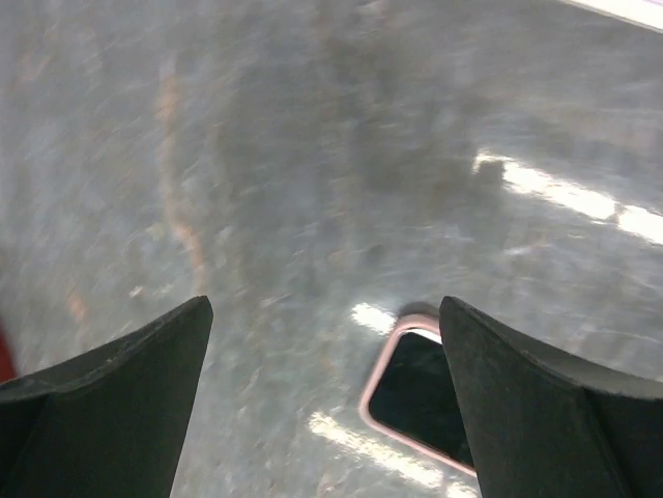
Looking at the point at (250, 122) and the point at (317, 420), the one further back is the point at (317, 420).
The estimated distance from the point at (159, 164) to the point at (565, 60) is 219 millimetres.
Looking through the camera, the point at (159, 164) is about 242 millimetres away.
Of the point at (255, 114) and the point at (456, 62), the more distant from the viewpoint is the point at (255, 114).
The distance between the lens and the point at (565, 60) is 178 millimetres.
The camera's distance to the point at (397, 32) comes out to 192 millimetres.
